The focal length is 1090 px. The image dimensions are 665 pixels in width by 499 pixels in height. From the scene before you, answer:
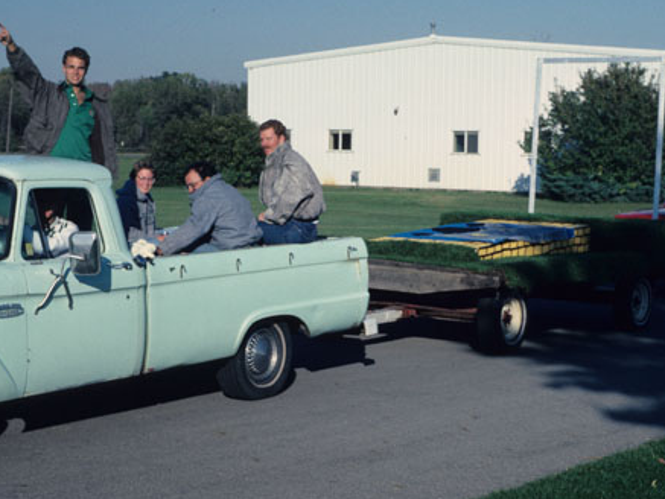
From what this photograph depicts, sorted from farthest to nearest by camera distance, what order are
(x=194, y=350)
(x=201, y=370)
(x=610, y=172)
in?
(x=610, y=172) → (x=201, y=370) → (x=194, y=350)

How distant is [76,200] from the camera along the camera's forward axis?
7.38 metres

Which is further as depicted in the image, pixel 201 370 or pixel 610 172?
pixel 610 172

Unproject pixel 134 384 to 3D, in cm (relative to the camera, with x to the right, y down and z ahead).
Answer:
(-167, 114, 919)

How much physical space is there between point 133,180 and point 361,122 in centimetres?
3954

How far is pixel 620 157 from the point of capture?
39.5 m

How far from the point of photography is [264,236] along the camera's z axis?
9.85m

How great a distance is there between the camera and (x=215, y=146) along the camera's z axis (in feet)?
156

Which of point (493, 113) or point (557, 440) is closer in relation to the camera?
point (557, 440)

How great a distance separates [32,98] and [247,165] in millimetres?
38910

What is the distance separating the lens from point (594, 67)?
43.0 m

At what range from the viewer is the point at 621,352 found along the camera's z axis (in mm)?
11409

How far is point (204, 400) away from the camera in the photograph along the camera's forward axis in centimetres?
869

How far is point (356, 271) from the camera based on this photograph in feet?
30.6

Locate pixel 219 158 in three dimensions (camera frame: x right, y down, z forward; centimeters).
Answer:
(-493, -396, 4752)

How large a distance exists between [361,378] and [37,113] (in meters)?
3.63

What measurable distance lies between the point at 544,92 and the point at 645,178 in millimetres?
6614

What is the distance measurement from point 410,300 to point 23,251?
520 cm

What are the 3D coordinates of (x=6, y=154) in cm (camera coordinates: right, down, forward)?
(-229, -67, 763)

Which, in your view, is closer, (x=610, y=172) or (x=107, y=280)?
(x=107, y=280)

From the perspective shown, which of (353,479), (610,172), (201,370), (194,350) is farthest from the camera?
(610,172)

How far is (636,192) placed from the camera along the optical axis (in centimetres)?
3973

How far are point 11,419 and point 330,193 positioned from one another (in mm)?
36131
